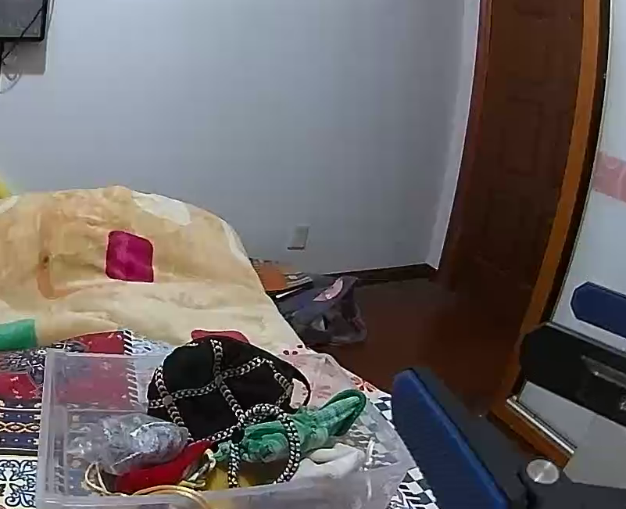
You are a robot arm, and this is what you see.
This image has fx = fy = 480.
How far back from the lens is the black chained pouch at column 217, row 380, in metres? around 0.379 metres
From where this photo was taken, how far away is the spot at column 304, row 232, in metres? around 2.038 metres
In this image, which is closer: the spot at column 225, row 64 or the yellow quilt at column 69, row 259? the yellow quilt at column 69, row 259
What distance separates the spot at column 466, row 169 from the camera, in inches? around 90.5 inches
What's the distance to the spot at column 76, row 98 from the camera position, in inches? around 52.6 inches
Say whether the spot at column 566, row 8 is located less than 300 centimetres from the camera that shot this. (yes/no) yes
